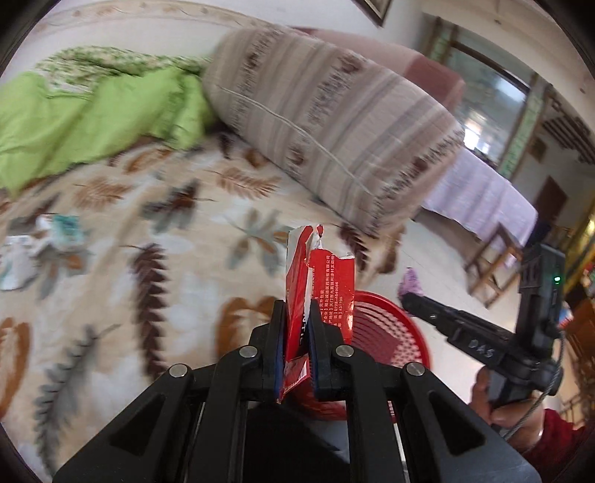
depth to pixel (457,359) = 81 cm
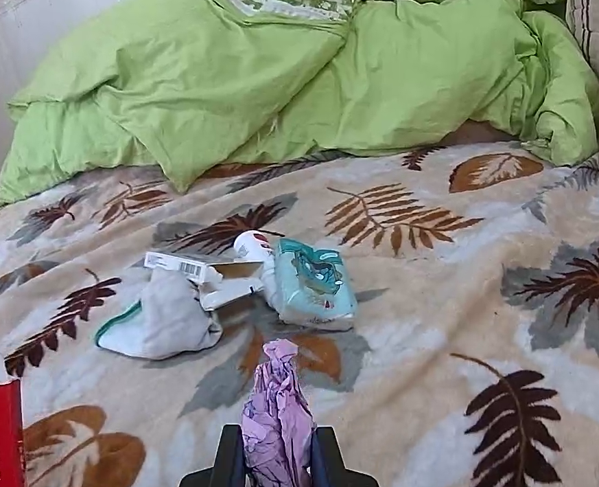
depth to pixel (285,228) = 43 cm
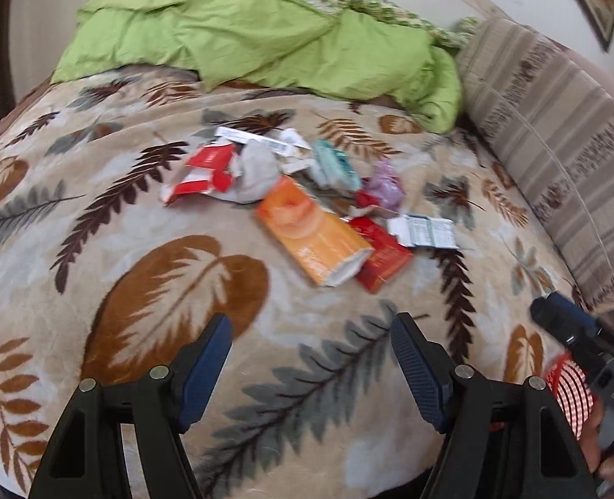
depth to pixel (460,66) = 55 cm
